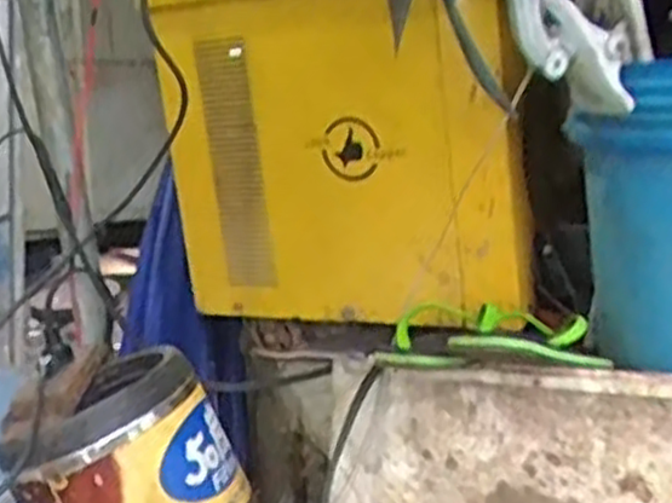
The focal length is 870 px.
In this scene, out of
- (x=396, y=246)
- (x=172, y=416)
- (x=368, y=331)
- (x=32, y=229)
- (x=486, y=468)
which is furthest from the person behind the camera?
(x=32, y=229)

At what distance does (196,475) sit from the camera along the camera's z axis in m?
0.973

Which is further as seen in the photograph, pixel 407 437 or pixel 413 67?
pixel 413 67

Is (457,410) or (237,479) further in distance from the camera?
(237,479)

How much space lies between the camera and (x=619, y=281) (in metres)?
0.914

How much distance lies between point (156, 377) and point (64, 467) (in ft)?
0.447

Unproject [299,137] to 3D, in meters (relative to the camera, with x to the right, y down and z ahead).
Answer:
(-0.048, -0.150, 1.142)

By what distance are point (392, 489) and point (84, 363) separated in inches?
18.48

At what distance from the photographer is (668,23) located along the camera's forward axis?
805 mm

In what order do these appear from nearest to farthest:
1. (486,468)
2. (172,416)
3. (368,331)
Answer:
(486,468), (172,416), (368,331)

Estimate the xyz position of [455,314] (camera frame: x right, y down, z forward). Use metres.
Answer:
(0.146, 0.078, 1.065)

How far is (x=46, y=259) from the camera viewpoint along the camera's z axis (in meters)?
1.498

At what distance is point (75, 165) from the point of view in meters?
1.230

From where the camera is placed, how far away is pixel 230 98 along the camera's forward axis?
118.4cm

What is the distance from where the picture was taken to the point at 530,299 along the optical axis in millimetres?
1095

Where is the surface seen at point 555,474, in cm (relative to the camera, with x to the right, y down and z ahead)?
(20.9, 21.3, 83.3)

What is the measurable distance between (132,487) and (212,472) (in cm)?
9.8

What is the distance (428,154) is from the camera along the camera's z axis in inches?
41.85

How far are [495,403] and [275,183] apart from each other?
459mm

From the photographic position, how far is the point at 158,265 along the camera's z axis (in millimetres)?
1514

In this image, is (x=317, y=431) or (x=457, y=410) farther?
(x=317, y=431)

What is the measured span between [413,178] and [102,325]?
48.1 centimetres

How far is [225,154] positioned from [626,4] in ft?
1.877
